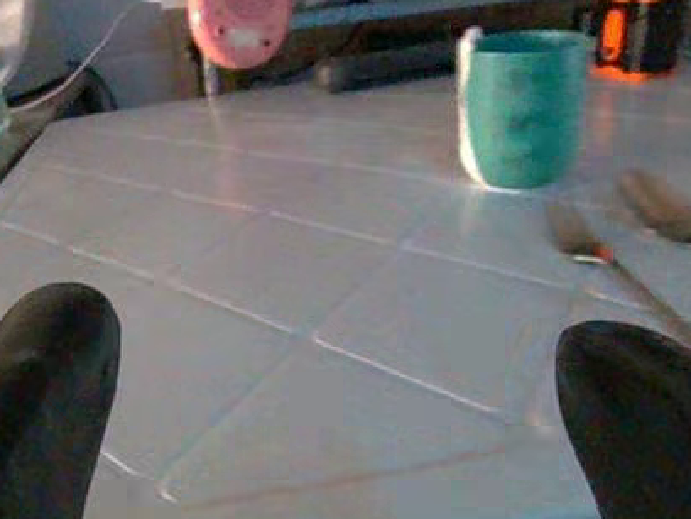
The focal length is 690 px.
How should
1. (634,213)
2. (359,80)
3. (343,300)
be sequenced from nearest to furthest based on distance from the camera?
(343,300) < (634,213) < (359,80)

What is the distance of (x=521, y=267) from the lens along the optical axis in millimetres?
364

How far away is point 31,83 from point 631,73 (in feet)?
2.438

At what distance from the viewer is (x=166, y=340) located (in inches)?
12.86

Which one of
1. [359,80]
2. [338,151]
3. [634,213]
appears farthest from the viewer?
[359,80]

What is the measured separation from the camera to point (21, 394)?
69 mm

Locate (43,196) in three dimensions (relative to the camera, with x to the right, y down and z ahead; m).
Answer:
(-0.251, -0.052, 0.554)

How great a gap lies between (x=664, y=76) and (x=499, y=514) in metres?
0.627

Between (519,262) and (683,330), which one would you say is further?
(519,262)

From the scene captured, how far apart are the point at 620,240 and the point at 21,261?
36.3cm

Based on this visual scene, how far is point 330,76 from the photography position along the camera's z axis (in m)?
0.763

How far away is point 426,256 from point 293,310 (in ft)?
0.286

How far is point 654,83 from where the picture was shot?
70.1cm

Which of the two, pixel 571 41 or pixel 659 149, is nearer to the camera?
pixel 571 41

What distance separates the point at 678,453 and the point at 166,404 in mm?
236

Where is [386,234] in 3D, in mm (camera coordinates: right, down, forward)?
(23, -15, 417)

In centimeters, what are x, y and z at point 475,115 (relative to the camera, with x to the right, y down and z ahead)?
(8.0, -9.0, 44.2)

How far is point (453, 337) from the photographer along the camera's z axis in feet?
1.019

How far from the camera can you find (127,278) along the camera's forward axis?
1.296 feet

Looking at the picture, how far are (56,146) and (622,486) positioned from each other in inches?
28.59

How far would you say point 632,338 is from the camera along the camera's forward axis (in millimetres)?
91

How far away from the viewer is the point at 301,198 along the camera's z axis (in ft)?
1.592

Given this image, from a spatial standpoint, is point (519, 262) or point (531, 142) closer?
point (519, 262)
